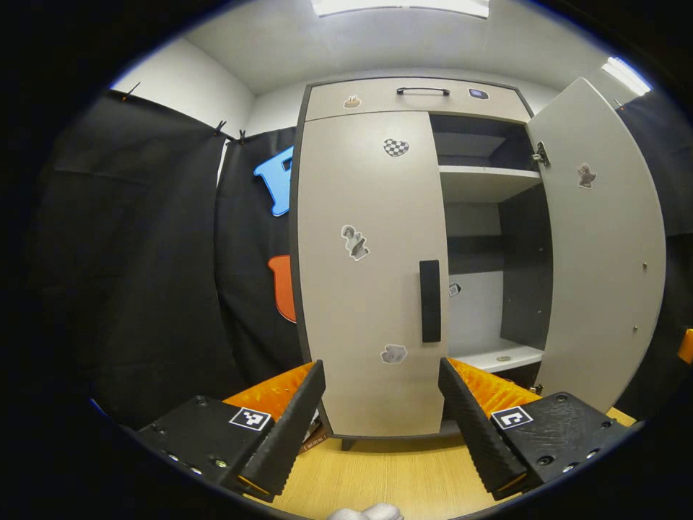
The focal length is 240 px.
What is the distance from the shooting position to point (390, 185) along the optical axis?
0.357m

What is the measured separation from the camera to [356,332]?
365 mm

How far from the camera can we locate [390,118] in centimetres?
35.8

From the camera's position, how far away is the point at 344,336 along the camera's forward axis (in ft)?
1.210

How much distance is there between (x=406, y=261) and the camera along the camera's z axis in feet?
1.154

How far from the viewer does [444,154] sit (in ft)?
1.819

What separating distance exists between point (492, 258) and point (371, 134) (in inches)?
21.31

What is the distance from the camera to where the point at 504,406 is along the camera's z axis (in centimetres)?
6.5

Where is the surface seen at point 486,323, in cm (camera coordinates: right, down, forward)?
(44.0, 23.3, 61.2)

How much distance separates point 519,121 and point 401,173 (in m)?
0.334

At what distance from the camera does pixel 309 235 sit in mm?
376

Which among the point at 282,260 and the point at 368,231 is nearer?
the point at 368,231

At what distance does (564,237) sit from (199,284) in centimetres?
106.9

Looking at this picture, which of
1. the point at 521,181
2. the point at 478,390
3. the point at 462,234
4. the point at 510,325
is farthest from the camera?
the point at 462,234

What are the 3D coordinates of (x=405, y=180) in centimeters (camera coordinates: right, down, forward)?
(9.3, -15.0, 35.3)

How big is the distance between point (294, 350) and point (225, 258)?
1.681ft

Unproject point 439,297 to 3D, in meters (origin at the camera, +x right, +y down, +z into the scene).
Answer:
(0.138, 0.063, 0.319)

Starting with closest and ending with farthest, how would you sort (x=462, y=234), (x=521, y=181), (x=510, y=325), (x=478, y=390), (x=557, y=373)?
1. (x=478, y=390)
2. (x=557, y=373)
3. (x=521, y=181)
4. (x=510, y=325)
5. (x=462, y=234)

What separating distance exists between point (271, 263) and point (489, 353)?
81.2 centimetres

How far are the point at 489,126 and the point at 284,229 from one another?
2.600 feet

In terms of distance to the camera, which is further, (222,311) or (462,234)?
(222,311)

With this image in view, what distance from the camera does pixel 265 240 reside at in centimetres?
89.4

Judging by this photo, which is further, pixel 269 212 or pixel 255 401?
pixel 269 212
